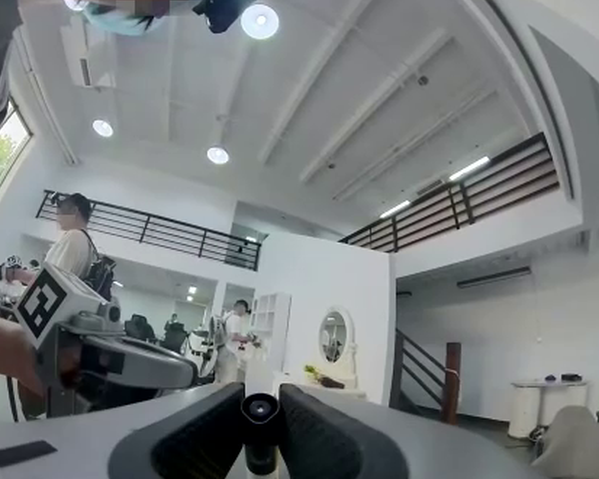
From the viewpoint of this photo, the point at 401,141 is 583 centimetres away.
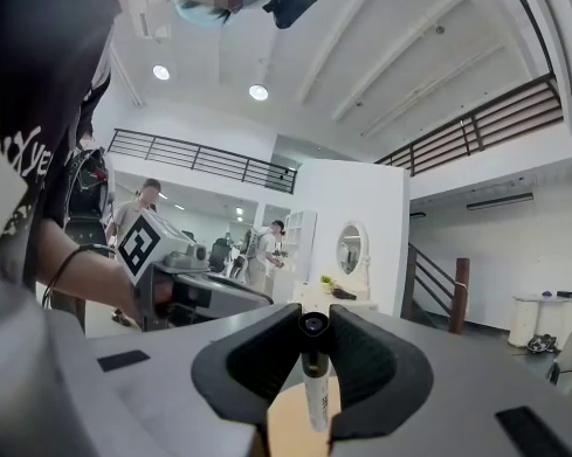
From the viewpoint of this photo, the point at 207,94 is 507 centimetres away.
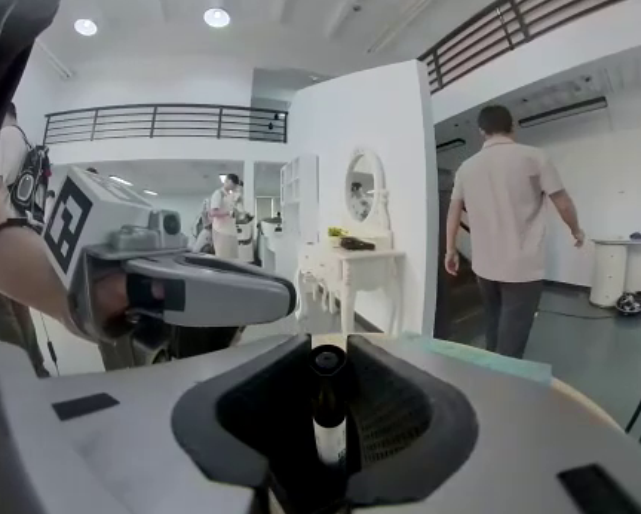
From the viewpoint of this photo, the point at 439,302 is 135 centimetres away.
